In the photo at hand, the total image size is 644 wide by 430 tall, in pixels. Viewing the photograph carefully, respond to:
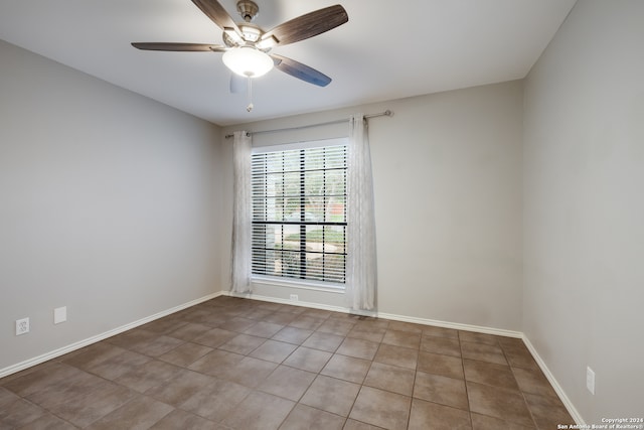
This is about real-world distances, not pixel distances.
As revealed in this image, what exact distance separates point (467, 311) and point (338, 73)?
2.78m

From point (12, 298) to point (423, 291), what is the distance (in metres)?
3.72

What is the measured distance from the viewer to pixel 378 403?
180 cm

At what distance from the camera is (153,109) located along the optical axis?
10.5 ft

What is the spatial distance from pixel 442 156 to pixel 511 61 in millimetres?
982

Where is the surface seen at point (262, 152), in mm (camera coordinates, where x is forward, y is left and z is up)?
(3967, 881, 918)

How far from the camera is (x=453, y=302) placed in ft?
9.64

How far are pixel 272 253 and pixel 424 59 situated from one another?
9.90 ft

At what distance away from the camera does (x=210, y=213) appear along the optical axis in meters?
4.01

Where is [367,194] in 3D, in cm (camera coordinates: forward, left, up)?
(319, -54, 24)

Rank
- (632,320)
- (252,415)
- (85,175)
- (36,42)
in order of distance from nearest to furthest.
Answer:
(632,320) → (252,415) → (36,42) → (85,175)

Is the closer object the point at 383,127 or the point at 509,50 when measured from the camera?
the point at 509,50

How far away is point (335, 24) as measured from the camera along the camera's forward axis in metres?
1.43

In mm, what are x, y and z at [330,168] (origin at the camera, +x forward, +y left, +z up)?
(3578, -113, 614)

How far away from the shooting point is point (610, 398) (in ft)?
4.42

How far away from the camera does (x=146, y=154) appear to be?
3117mm

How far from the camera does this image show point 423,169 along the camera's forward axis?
9.98 feet

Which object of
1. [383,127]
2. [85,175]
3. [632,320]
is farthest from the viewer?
[383,127]

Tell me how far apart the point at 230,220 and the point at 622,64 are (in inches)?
161

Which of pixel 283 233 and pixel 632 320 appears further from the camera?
pixel 283 233

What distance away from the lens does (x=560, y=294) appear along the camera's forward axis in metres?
1.89

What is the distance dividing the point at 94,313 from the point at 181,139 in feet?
7.20

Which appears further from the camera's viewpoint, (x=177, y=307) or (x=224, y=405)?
(x=177, y=307)
